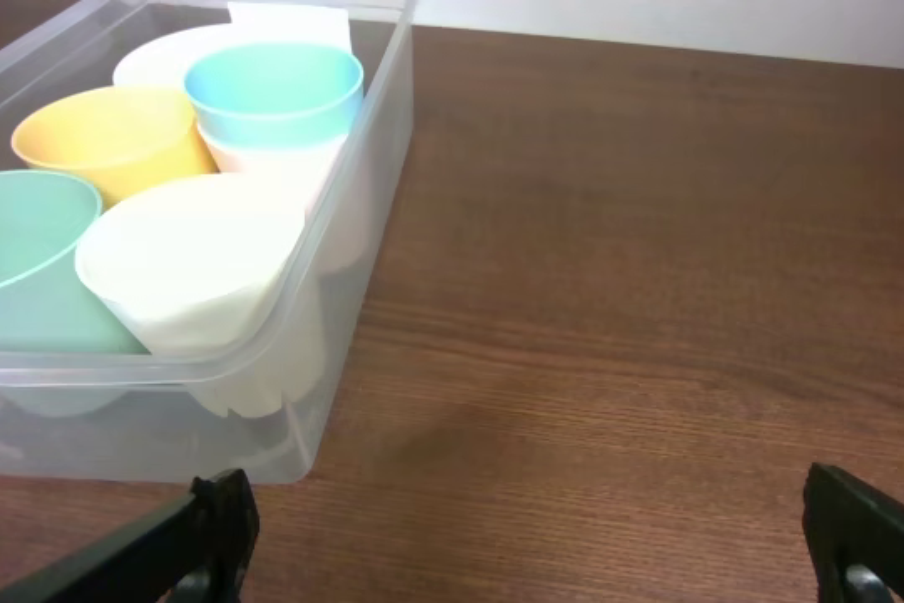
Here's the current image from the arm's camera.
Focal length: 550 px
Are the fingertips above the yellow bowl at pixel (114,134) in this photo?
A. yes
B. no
B
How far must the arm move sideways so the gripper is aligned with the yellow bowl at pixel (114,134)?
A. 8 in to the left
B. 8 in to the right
A
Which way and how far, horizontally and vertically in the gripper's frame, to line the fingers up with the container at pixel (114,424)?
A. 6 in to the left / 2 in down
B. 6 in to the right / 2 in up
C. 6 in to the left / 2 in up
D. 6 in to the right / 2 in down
A
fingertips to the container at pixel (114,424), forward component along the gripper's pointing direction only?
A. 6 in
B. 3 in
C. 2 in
B
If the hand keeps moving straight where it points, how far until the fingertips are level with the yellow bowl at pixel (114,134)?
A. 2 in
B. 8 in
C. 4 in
B
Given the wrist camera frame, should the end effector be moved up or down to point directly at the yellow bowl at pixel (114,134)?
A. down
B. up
B
